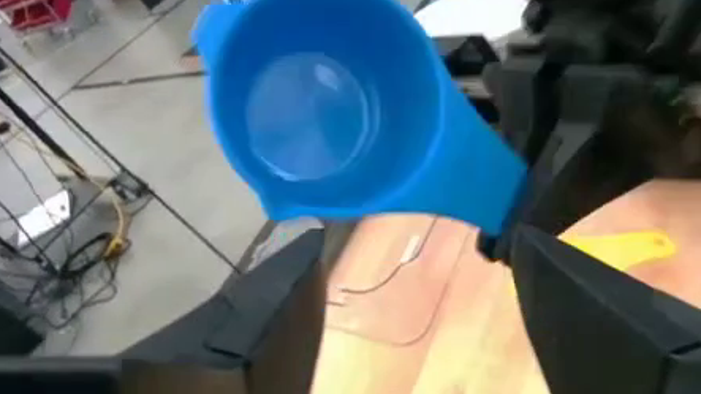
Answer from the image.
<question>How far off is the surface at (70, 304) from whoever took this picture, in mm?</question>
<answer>2384 mm</answer>
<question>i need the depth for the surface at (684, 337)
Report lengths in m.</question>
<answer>0.060 m</answer>
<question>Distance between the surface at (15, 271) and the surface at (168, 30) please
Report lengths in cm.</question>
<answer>307.2 cm</answer>
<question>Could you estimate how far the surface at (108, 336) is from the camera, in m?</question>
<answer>2.120 m</answer>
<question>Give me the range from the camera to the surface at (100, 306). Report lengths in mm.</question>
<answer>2289 mm</answer>
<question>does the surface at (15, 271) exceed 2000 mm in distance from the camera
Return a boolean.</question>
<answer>True</answer>
